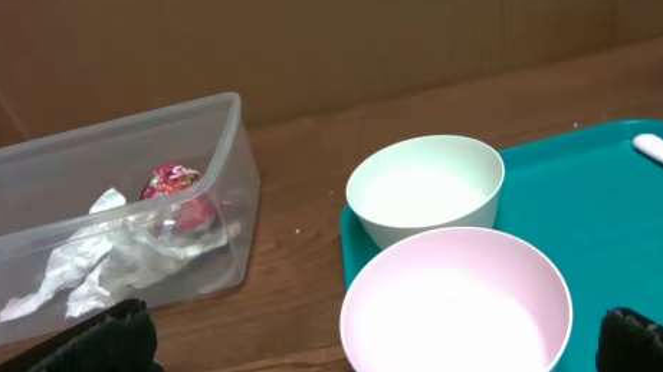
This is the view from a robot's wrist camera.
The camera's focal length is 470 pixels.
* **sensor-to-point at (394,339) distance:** 0.274 metres
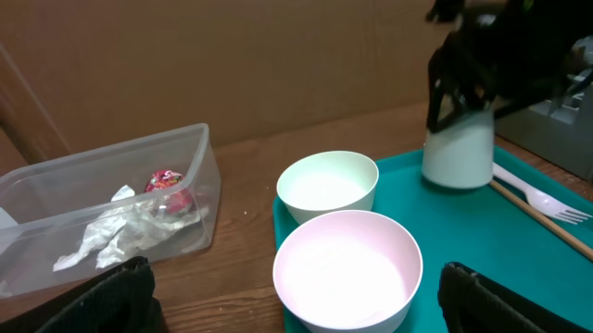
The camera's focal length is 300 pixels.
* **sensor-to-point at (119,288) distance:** 0.077 metres
